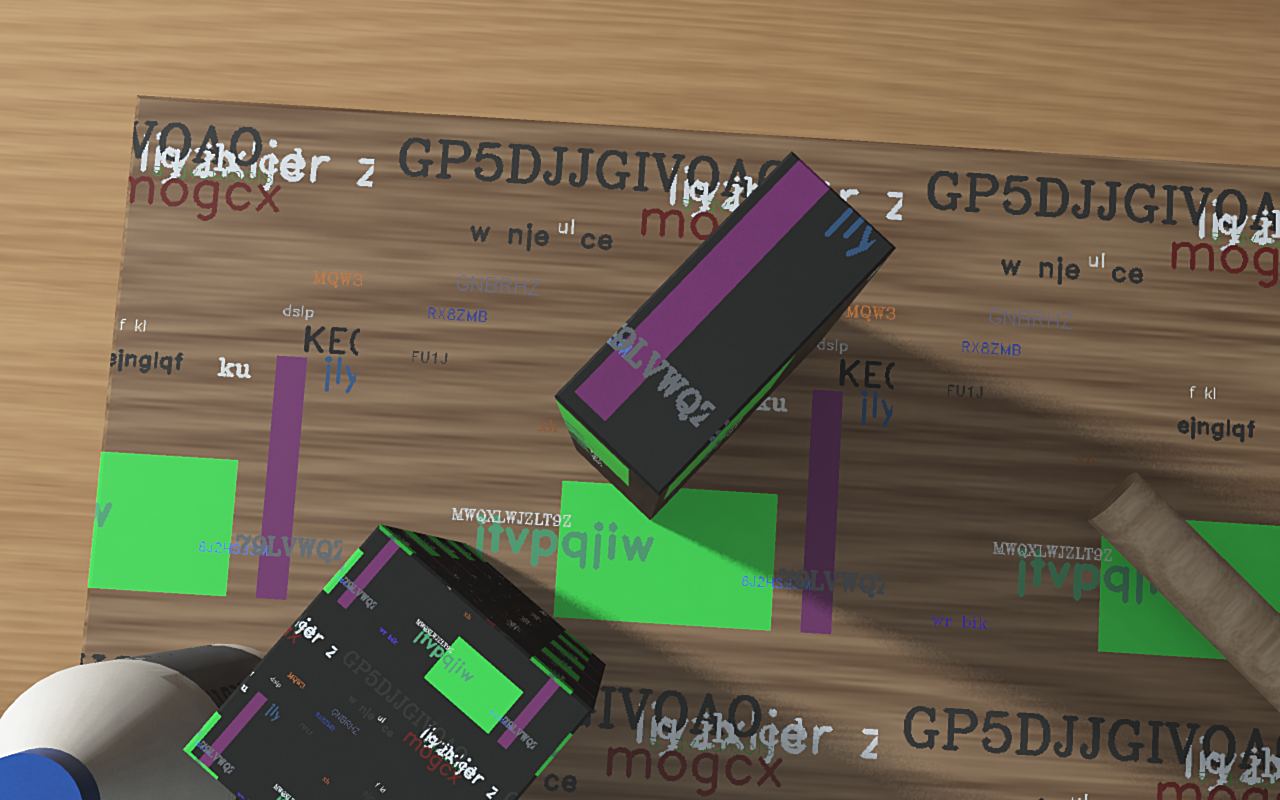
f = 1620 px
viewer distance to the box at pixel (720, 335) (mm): 419
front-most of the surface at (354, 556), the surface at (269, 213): surface at (354, 556)
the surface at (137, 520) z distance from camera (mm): 590
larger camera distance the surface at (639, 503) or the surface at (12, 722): surface at (639, 503)
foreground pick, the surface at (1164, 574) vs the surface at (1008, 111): surface at (1164, 574)
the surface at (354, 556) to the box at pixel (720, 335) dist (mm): 110
